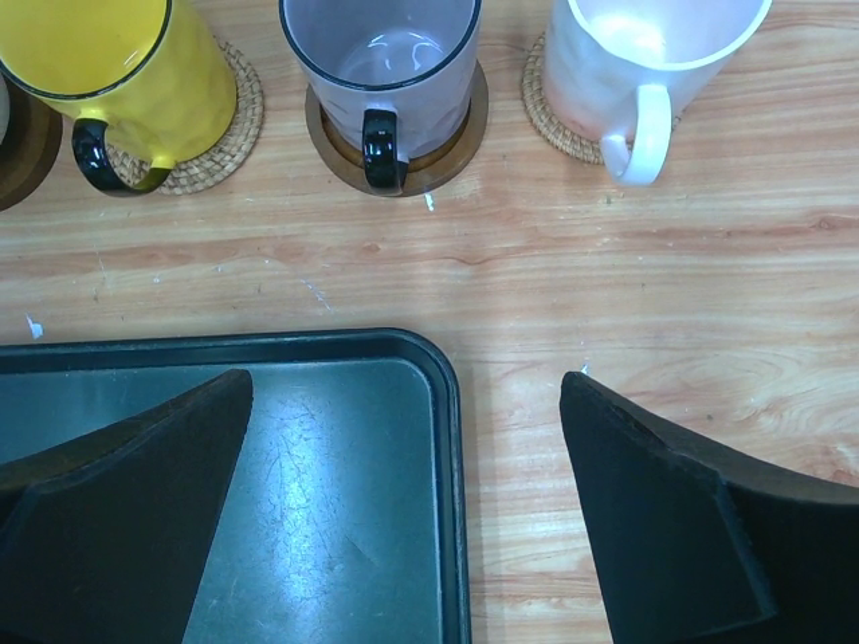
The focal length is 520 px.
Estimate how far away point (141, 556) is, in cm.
9.4
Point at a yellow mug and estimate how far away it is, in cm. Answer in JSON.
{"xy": [141, 77], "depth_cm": 23.4}
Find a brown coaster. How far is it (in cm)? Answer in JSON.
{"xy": [431, 171], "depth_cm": 30.3}
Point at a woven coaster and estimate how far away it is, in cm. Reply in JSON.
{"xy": [201, 173], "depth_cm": 31.5}
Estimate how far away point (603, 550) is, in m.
0.117
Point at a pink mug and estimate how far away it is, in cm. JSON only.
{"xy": [627, 63], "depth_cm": 21.8}
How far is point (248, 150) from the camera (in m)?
0.317
